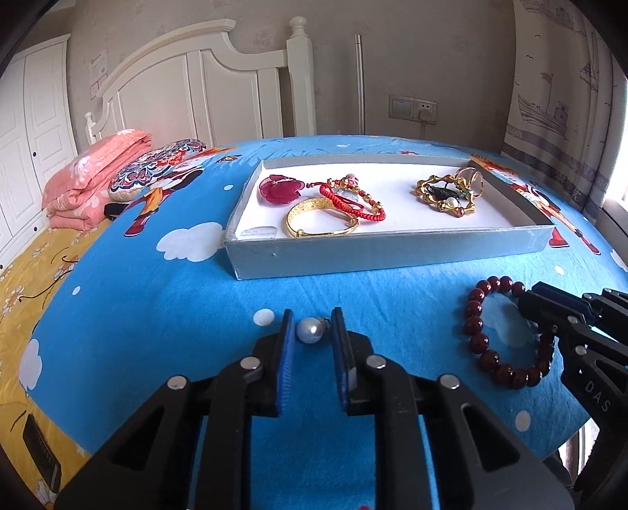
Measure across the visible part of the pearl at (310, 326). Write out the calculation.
True size ~ 1.3 cm
Endpoints: (310, 317), (310, 343)
Size in the image = 343 - 317 = 26 px
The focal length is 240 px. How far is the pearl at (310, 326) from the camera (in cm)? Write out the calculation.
Distance from the camera = focal length * true size / size in the image = 240 * 1.3 / 26 = 12.0 cm
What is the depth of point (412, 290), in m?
0.146
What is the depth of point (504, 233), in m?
0.142
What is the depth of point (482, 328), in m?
0.110
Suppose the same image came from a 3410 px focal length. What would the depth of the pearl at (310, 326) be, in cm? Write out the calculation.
Distance from the camera = focal length * true size / size in the image = 3410 * 1.3 / 26 = 170.5 cm
